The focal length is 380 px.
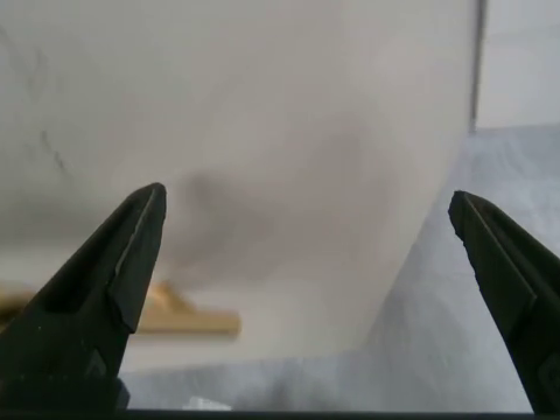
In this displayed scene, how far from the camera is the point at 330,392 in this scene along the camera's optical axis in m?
0.69

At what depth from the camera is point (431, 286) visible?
2.231 ft

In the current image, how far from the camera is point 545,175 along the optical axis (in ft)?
2.16

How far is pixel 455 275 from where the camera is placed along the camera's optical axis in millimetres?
669

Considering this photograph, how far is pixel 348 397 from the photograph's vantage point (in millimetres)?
678

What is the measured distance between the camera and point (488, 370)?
1.970 feet

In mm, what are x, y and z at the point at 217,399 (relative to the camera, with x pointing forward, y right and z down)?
(788, -130, 398)

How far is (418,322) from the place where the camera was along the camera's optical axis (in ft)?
2.20

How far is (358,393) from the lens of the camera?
0.67 metres

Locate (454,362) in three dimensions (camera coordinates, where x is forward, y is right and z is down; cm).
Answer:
(62.4, 29.1, 25.5)

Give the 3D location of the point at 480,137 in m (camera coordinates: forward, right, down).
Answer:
(0.556, 0.297, -0.108)

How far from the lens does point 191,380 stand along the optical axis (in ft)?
2.69
